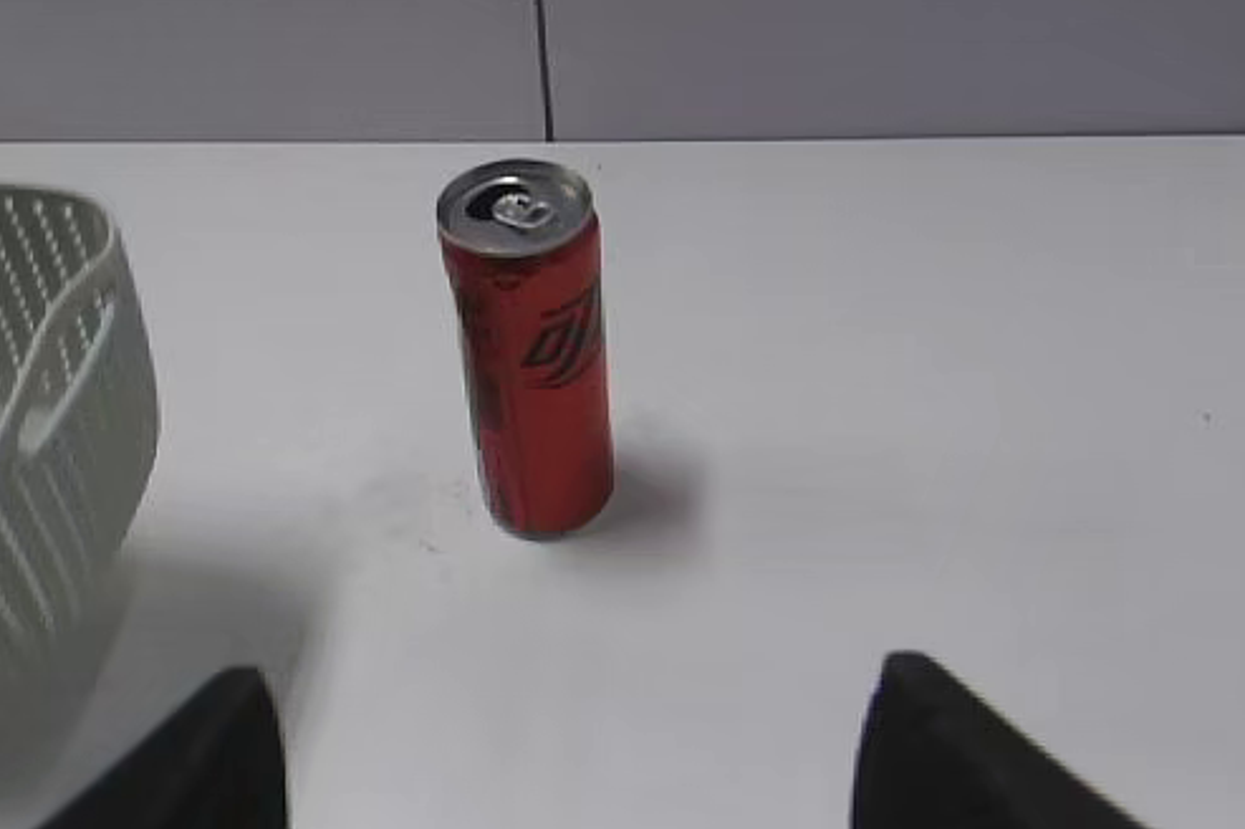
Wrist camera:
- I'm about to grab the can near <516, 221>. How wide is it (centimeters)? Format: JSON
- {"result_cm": 5.0}
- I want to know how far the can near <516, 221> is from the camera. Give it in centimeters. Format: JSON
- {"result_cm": 40.3}
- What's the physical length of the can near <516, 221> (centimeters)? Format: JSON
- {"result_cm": 14.7}
